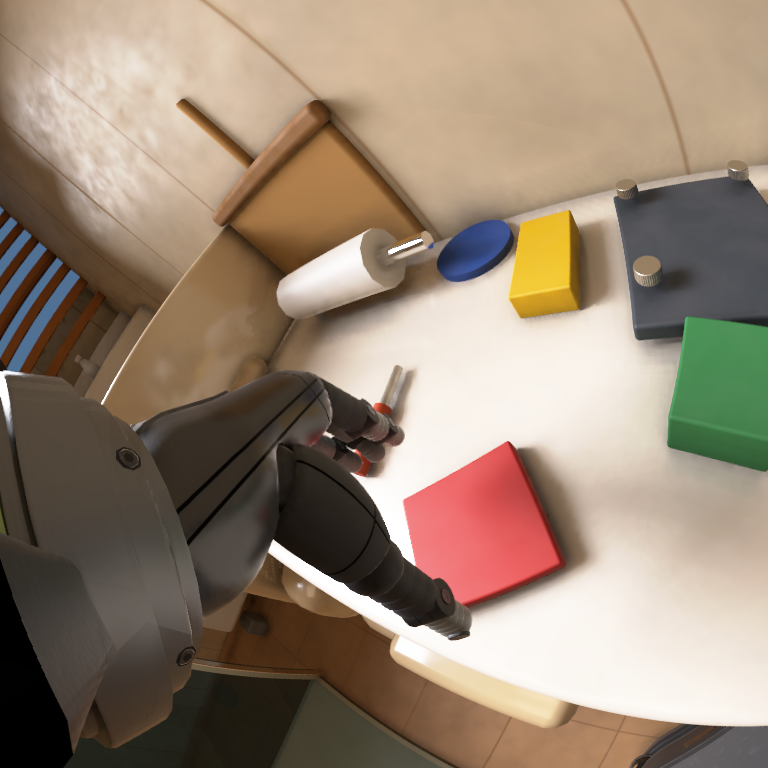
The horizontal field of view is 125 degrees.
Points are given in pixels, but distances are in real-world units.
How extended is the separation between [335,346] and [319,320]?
4.09 inches

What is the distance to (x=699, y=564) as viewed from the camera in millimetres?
97

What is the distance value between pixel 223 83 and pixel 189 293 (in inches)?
11.86

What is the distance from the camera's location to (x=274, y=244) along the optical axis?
50.8cm

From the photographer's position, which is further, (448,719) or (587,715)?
(448,719)

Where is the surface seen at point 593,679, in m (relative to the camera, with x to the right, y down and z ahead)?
(0.095, 0.135, 0.099)

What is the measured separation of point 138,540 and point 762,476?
0.718ft

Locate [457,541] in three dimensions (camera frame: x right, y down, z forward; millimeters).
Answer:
(41, 87, 178)

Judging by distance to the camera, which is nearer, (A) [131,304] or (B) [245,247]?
(B) [245,247]

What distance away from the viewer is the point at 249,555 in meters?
0.06

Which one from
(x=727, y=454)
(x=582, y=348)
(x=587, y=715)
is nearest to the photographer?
(x=727, y=454)

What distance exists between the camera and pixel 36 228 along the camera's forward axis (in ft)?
2.43

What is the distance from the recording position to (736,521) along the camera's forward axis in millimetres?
93

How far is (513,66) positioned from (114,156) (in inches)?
25.36

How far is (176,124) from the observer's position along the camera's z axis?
0.33 meters

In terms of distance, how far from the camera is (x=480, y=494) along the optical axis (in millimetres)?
186

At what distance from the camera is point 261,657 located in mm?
1241

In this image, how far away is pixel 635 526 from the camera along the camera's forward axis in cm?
13.0

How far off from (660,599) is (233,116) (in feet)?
1.86

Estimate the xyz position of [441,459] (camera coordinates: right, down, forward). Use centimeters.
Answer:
(3.9, 5.2, 23.5)

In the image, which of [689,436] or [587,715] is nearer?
[689,436]

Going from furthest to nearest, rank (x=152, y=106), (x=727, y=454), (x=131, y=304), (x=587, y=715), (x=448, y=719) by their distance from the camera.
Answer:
(x=131, y=304), (x=448, y=719), (x=587, y=715), (x=152, y=106), (x=727, y=454)

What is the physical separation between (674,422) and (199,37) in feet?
1.74
